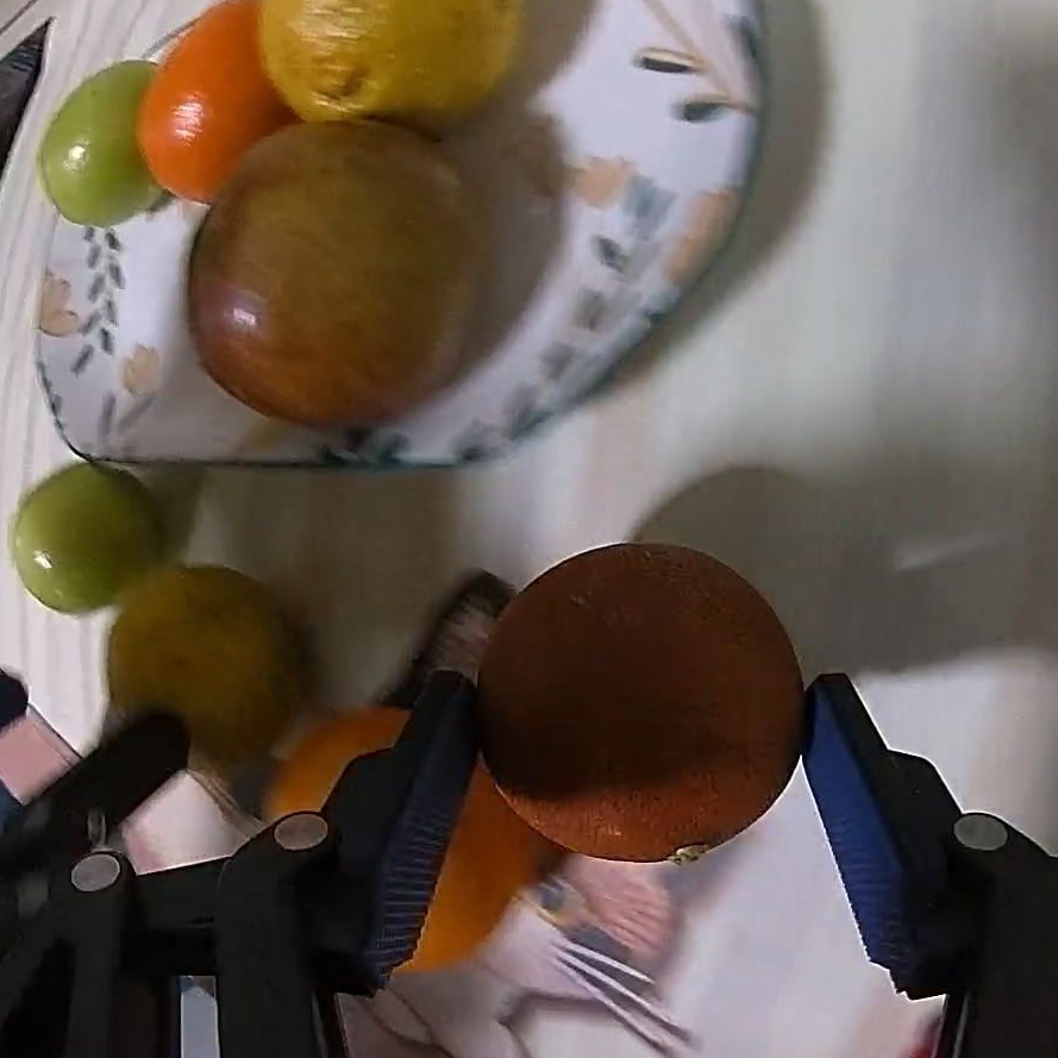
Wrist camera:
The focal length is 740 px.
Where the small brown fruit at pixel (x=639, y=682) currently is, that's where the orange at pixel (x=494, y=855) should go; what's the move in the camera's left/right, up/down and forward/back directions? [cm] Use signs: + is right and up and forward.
(3.0, 4.9, -4.0)
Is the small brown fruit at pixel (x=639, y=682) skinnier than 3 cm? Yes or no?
No
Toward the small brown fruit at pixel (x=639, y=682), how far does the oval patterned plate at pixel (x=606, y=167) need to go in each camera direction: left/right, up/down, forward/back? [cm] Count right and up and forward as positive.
(0.7, -9.8, -5.2)
